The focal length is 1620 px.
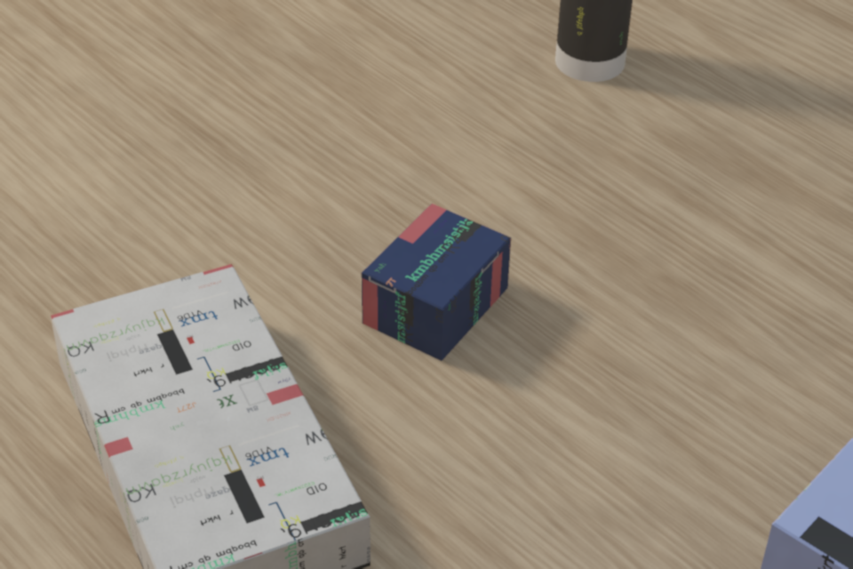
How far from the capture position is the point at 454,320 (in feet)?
2.710

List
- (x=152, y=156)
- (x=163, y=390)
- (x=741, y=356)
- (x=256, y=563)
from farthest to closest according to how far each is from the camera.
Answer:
(x=152, y=156) → (x=741, y=356) → (x=163, y=390) → (x=256, y=563)

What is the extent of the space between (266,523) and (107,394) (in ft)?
0.362

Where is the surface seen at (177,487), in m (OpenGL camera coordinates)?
(-0.111, -0.090, -0.723)

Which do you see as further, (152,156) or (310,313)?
(152,156)

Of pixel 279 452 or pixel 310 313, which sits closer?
pixel 279 452

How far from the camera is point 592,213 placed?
3.022 ft

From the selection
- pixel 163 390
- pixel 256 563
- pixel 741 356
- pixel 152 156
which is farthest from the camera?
pixel 152 156

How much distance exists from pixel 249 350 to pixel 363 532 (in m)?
0.118

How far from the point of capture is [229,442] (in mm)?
743

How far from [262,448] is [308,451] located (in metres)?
0.021

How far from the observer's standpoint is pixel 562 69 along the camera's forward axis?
1.020m

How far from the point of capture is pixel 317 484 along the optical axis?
726 millimetres

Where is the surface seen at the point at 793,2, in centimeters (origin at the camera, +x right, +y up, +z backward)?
(24.5, 18.8, -108.3)

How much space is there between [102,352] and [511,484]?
0.207 m

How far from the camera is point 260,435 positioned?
2.449 ft

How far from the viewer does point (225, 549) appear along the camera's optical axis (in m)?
0.698

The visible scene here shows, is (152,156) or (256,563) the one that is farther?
(152,156)

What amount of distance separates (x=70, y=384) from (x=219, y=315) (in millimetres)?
81

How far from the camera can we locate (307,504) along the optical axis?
28.24 inches

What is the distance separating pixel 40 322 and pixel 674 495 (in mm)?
339

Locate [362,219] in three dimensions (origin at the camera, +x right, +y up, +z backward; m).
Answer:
(-0.036, 0.037, -0.915)

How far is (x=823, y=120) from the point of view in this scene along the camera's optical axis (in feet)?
3.243
